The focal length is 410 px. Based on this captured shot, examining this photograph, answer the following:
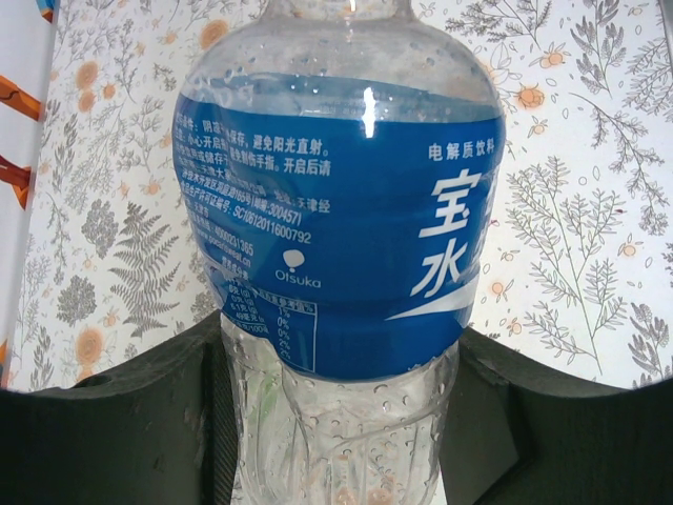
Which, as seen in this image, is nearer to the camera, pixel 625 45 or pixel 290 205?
pixel 290 205

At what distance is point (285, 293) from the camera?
70 mm

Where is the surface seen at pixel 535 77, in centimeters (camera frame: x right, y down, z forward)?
(17.3, -15.0, 34.8)

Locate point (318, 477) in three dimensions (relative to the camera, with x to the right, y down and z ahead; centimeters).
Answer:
(-0.3, 5.1, 9.3)

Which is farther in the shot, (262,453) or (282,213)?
(262,453)

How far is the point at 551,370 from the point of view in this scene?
0.271 ft

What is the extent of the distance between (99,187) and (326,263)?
531 millimetres

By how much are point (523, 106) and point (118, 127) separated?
1.511 ft

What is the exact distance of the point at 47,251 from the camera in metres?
0.514

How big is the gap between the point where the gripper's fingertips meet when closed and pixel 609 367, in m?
0.255

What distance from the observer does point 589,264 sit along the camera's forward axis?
311 millimetres

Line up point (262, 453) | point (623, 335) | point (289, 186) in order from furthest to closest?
point (623, 335)
point (262, 453)
point (289, 186)

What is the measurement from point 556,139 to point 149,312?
42.7cm

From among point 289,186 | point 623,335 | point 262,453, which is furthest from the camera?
point 623,335

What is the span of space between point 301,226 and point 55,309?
547 mm

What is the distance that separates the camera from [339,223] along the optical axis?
0.061 meters

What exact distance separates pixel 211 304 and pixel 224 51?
37.2 centimetres

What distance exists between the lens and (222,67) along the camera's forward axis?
6.8 cm

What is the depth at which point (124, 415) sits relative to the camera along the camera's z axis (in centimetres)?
6.1

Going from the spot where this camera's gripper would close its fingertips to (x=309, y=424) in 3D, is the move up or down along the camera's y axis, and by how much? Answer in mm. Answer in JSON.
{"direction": "down", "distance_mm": 18}

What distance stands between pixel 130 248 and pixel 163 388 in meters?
0.443

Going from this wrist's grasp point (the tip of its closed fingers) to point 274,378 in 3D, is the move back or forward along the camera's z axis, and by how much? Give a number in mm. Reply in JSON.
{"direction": "back", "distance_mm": 62}

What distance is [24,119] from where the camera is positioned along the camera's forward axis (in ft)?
1.916

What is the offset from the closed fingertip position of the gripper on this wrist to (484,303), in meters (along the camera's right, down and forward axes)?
(0.121, 0.022, 0.182)

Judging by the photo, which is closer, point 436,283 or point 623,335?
point 436,283

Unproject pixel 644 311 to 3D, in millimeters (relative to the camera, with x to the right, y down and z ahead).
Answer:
(224, 42, 294)

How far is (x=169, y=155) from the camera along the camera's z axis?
47.2 cm
